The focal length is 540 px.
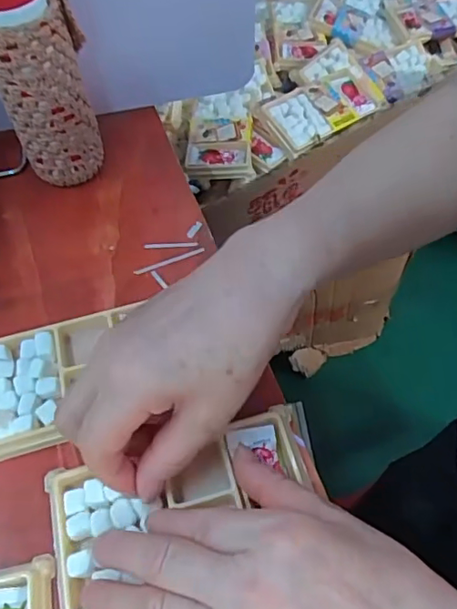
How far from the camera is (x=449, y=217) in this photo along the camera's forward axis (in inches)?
12.74

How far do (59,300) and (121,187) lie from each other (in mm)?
111

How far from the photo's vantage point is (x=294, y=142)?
0.594 metres

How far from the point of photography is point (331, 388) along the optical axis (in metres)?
1.061

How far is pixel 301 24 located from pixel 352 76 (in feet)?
0.450

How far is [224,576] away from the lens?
8.61 inches

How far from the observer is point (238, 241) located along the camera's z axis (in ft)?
0.918

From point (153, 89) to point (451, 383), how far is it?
2.793ft

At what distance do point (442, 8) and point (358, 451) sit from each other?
2.422 ft

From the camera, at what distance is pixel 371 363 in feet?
3.609

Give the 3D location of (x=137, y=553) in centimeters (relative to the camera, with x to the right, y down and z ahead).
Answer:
(-4.0, 11.0, 24.4)

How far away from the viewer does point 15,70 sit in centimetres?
33.5

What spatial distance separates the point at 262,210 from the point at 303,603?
1.492ft

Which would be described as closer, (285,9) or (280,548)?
(280,548)

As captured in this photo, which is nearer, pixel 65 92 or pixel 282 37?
pixel 65 92

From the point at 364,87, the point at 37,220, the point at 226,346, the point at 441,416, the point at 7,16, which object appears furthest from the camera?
the point at 441,416

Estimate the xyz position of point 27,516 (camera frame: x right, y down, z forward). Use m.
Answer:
(-0.108, 0.114, 0.297)

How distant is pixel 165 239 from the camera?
39.6 cm

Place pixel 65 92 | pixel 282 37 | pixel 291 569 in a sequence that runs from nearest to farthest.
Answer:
1. pixel 291 569
2. pixel 65 92
3. pixel 282 37

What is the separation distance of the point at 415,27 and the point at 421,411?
71.3 centimetres

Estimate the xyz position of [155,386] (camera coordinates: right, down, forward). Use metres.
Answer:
(-0.033, 0.036, 0.243)

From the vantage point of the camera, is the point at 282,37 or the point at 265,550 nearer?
the point at 265,550

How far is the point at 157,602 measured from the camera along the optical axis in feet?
0.742
